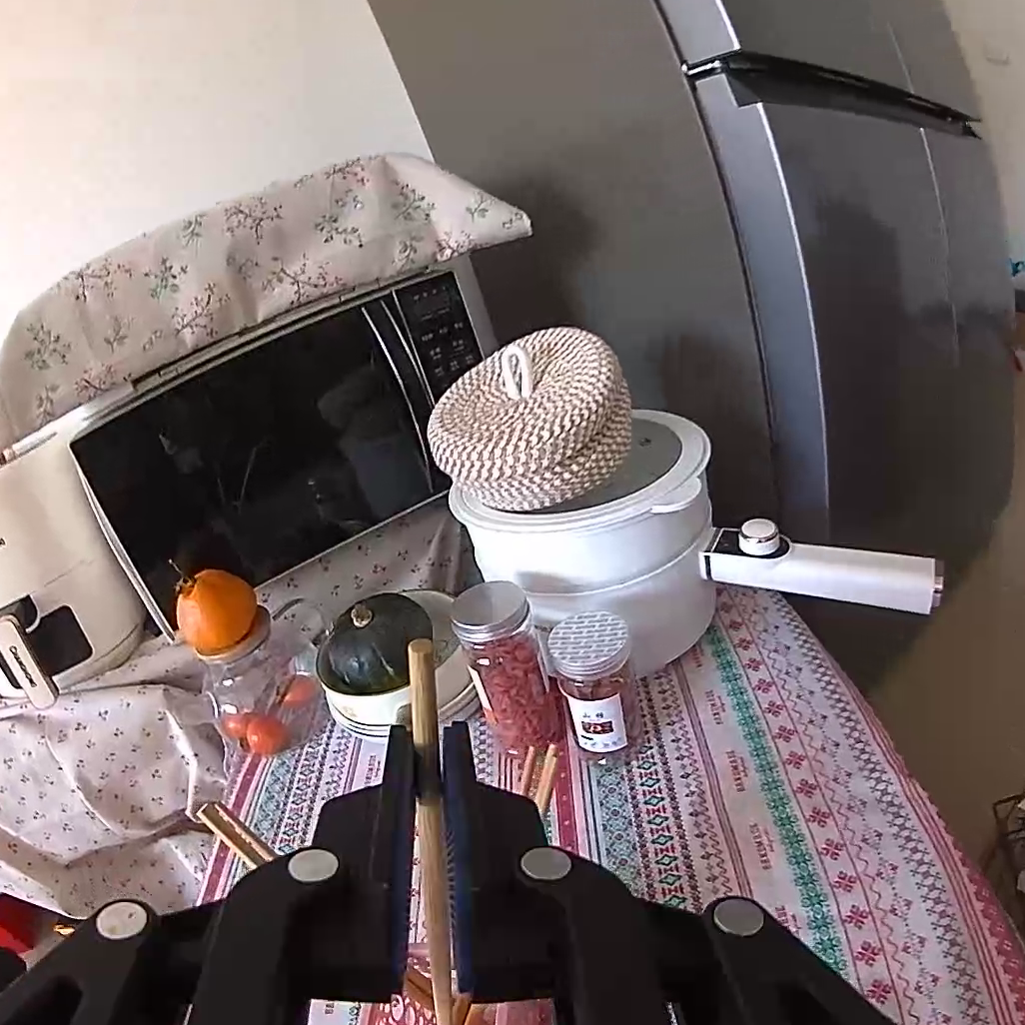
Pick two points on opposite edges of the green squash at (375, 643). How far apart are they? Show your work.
Physical size: about 10.4 cm
Opposite edges: (347, 693), (403, 595)
Size in the image = sqrt((403 - 347)^2 + (693 - 595)^2) = 113 px
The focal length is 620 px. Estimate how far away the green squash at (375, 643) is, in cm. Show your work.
Depth = focal length * physical size / size in the image = 620 * 10.4 / 113 = 57.1 cm
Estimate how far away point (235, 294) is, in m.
0.519
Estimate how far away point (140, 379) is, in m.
0.530
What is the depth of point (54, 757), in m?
0.632
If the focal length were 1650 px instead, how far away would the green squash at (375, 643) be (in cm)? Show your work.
Depth = focal length * physical size / size in the image = 1650 * 10.4 / 113 = 151.9 cm
